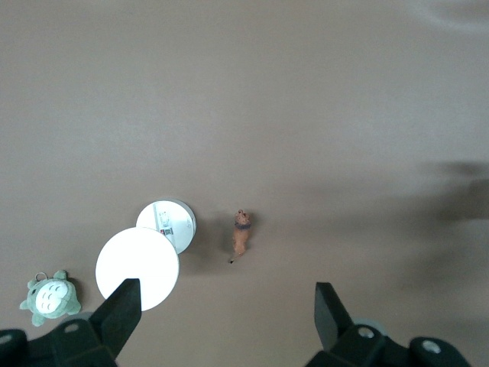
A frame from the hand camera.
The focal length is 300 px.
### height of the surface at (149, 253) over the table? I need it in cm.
21.6 cm.

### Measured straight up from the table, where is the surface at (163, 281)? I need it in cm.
22.3 cm.

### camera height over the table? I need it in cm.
63.1 cm.

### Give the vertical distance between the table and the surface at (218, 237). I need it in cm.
0.0 cm.

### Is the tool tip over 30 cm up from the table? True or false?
True.

